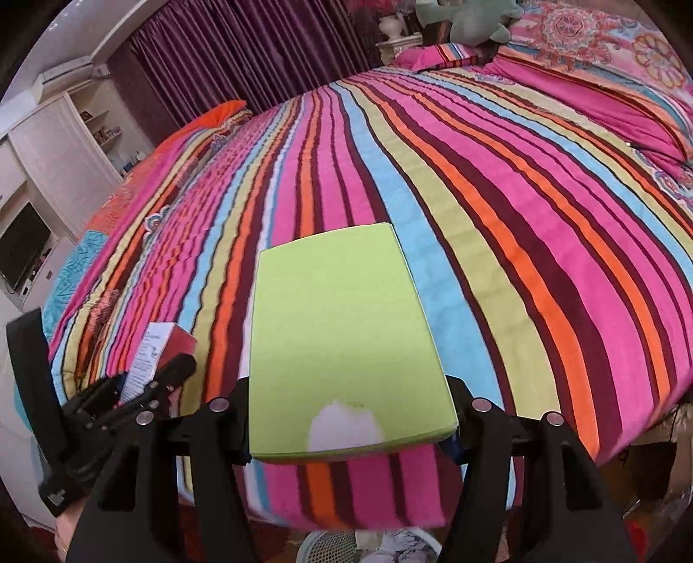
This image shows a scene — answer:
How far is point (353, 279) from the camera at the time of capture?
92mm

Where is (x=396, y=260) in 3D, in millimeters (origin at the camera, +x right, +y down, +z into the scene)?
(16, -9, 95)

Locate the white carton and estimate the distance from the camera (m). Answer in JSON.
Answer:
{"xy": [149, 359], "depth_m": 0.150}

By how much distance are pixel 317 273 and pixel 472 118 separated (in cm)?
42.2

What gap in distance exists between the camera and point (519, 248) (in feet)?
0.580

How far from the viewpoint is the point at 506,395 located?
0.125 metres

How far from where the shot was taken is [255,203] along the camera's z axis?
38.3cm

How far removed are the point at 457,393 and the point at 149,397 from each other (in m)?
0.174

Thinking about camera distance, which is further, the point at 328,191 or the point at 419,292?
the point at 328,191

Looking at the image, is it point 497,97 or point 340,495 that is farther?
point 497,97

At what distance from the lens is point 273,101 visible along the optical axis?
2162 mm

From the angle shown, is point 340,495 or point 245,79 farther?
point 245,79

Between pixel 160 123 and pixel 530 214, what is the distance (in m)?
3.459

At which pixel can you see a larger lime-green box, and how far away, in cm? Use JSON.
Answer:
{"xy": [341, 346], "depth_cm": 7.8}

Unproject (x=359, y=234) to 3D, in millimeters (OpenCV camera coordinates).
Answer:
(3, -20, 105)

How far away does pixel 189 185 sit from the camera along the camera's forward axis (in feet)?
2.275

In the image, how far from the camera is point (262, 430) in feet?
0.216

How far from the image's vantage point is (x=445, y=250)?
0.662ft

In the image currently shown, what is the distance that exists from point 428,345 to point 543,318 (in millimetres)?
122

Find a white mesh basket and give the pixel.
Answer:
(341, 548)
